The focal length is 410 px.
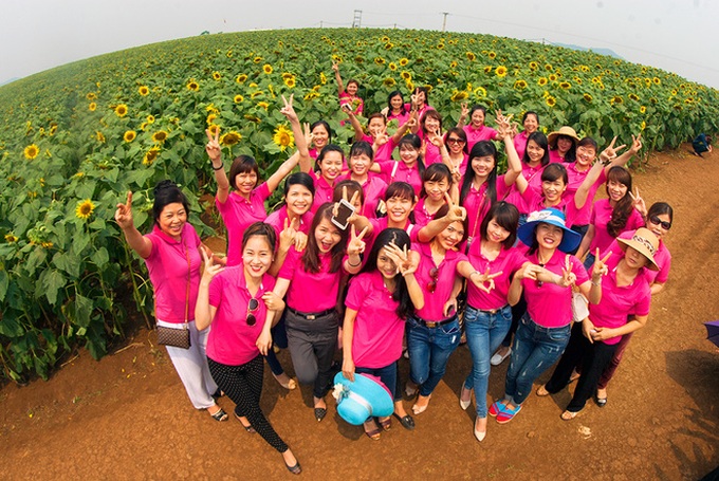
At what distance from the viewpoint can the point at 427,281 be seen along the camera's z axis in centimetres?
300

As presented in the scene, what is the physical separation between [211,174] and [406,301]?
4.87 m

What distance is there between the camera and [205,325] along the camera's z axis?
8.80ft

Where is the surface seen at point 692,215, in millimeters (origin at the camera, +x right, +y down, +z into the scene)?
(6406, -489, 7863)

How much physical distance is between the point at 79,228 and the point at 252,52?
12.5 metres

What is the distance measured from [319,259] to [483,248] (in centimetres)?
126

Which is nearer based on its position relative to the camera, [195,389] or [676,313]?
[195,389]

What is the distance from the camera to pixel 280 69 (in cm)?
1070

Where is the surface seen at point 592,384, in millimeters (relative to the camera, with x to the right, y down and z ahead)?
(2020, 1246, 3537)

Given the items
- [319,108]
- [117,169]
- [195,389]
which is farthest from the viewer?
[319,108]

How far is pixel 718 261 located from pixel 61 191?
9.36 metres

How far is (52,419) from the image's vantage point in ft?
12.8

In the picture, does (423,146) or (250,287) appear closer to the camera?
(250,287)

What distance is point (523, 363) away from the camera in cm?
343

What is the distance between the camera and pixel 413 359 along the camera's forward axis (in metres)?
3.38

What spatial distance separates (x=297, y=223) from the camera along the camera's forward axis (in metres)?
3.25

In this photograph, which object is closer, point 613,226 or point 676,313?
point 613,226

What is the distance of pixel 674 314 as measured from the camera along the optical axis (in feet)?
17.3

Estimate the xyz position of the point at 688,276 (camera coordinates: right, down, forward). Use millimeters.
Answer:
(4883, 533, 6051)

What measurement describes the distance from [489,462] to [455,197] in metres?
2.28

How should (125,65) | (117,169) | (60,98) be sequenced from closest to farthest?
(117,169) → (60,98) → (125,65)

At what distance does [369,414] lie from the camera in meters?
2.92

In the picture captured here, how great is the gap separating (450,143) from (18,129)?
11.2 metres
